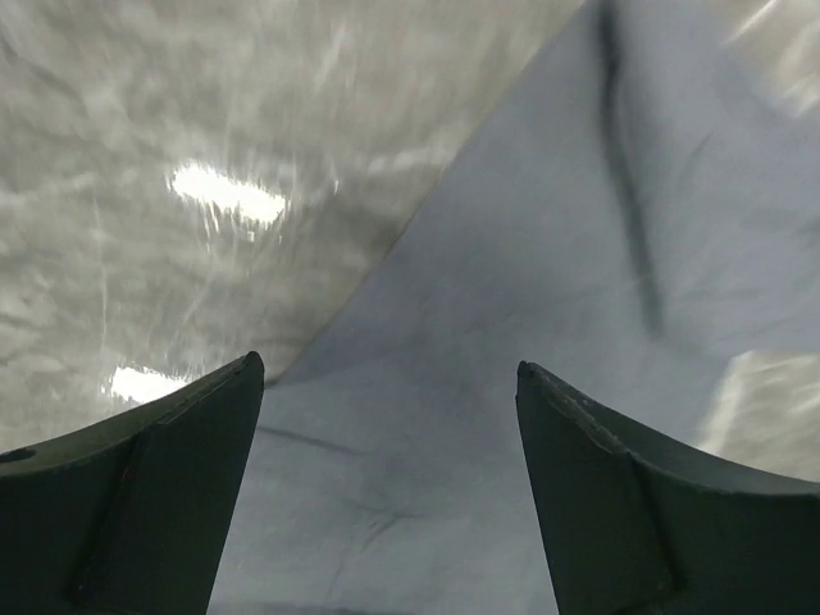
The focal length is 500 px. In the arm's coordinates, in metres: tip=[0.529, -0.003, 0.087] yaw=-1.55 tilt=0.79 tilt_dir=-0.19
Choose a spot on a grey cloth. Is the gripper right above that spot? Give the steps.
Grey cloth: at (584, 237)
Spot straight below the gripper: (363, 333)
Gap right in the picture ≈ 0.100 m
Gap up in the picture ≈ 0.043 m
Picture right, in the arm's axes = (cos(yaw), sin(yaw)) = (cos(-1.55), sin(-1.55)) = (0.021, -1.000)
Picture up, in the arm's axes = (-sin(yaw), cos(yaw)) = (1.000, 0.021)
Move = gap right · picture right + gap up · picture up = 0.100 · (0.021, -1.000) + 0.043 · (1.000, 0.021) = (0.045, -0.099) m
Goal = tip + move = (0.529, -0.003) + (0.045, -0.099) = (0.574, -0.102) m
Length of the move = √(0.045² + (-0.099)²) = 0.109 m
Lined up (within 0.02 m)? 0.109 ≥ 0.02, so no
